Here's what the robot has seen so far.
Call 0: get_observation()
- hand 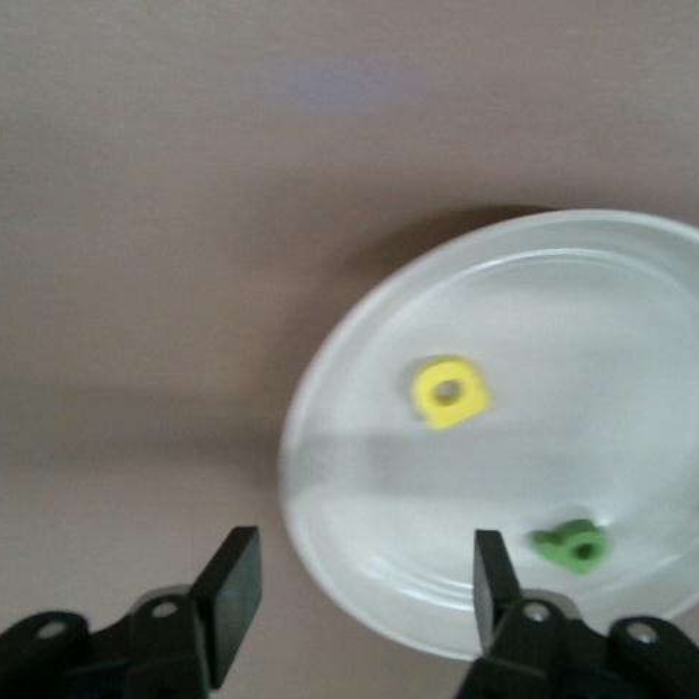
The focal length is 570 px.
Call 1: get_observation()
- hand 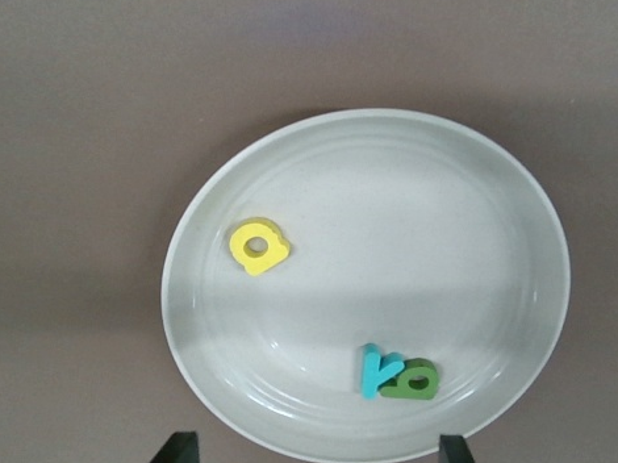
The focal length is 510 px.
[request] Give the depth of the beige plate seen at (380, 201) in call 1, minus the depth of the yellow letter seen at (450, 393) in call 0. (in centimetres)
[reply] 3.3 cm.
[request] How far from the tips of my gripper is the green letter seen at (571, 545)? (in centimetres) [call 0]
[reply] 11.9 cm.
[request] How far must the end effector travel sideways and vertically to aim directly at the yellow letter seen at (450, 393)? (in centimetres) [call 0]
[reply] Right: 2.8 cm, up: 3.8 cm.
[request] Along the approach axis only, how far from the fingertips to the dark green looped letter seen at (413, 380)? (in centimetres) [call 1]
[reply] 12.7 cm.
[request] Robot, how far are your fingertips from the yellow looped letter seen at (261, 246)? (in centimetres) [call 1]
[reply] 11.7 cm.
